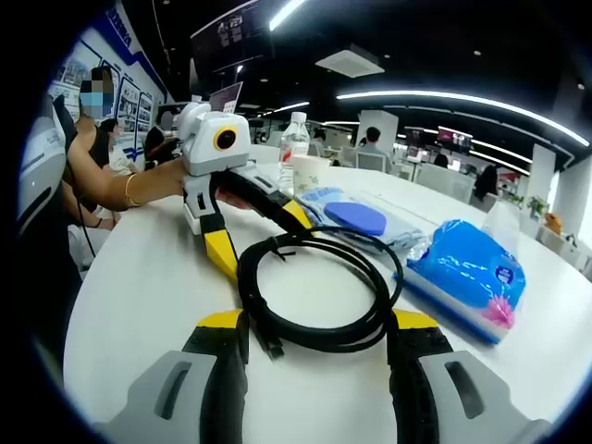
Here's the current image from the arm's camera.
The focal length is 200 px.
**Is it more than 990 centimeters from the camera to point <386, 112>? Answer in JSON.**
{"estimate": false}

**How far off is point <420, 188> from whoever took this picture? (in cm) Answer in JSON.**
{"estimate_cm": 86.5}

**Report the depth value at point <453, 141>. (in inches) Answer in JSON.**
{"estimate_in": 111.4}

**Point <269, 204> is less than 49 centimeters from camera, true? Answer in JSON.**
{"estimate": true}

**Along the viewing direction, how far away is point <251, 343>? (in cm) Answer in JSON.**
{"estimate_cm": 10.3}

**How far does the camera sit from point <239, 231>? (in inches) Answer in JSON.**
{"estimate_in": 9.3}

